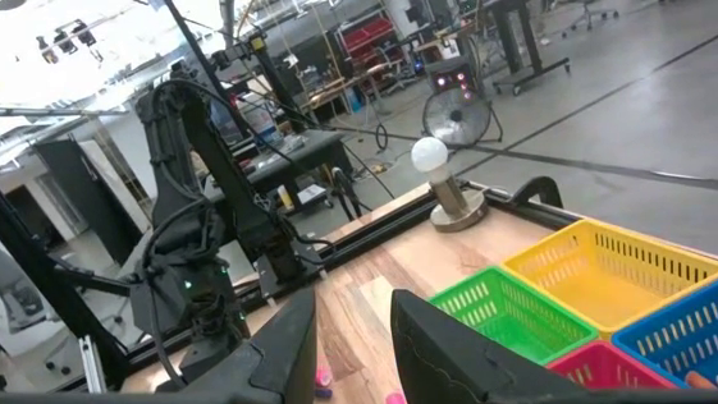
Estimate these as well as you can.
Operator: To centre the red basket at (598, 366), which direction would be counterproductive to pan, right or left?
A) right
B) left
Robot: B)
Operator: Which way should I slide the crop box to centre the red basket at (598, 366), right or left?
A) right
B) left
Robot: A)
